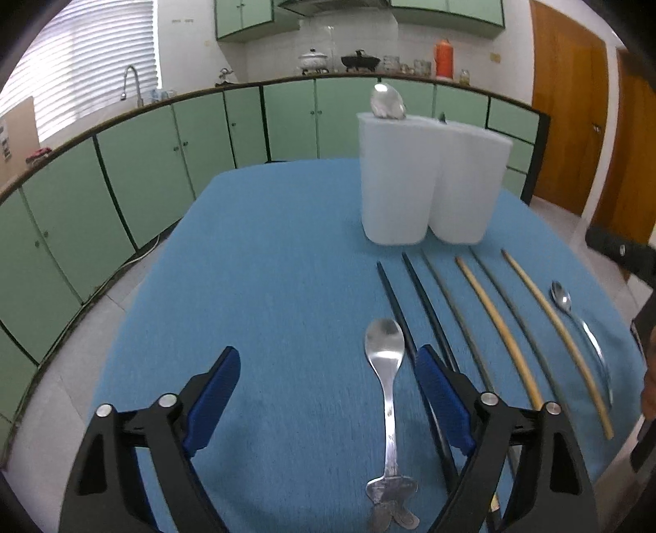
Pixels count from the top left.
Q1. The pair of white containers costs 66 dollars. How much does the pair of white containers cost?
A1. 66 dollars

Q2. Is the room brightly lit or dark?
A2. The room is brightly lit, with daylight coming through the window blinds.

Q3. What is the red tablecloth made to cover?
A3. The table, but the cloth is blue.

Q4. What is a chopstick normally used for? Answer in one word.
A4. Eating

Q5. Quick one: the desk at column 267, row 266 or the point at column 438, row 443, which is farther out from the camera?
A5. The desk at column 267, row 266.

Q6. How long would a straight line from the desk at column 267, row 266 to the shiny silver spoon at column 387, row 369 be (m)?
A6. ~0.14m.

